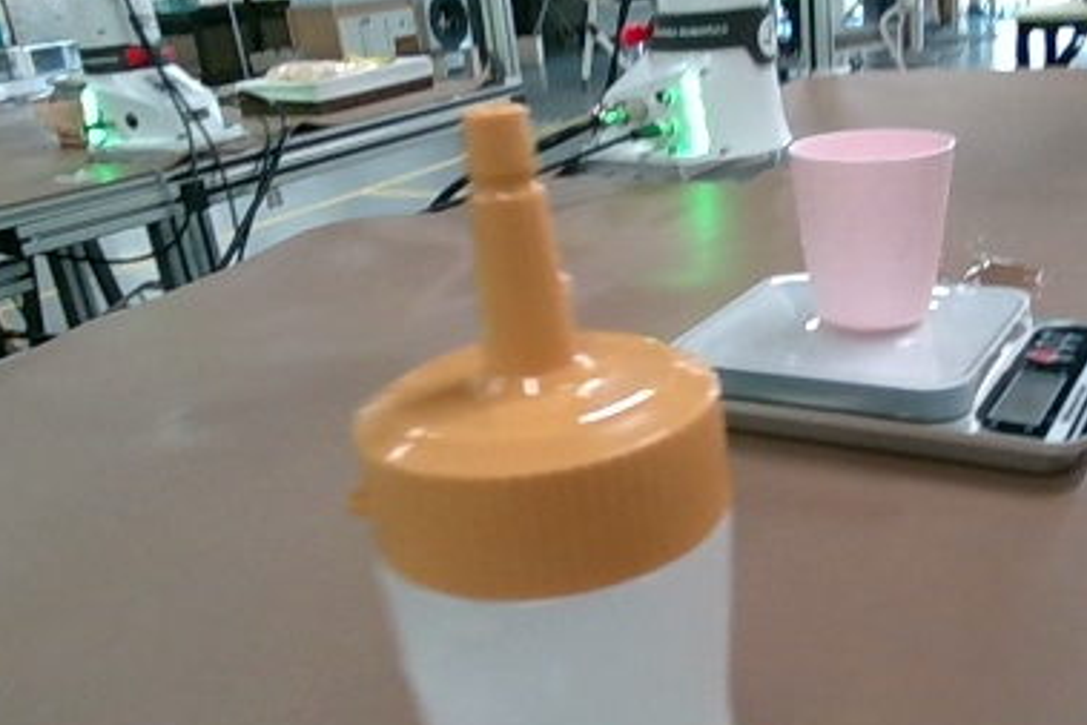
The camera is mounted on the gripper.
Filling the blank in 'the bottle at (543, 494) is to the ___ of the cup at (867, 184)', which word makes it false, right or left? right
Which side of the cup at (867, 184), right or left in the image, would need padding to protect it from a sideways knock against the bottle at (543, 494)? left
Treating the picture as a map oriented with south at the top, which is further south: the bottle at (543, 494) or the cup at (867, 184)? the cup
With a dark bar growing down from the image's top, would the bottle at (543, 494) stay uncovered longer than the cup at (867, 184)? yes
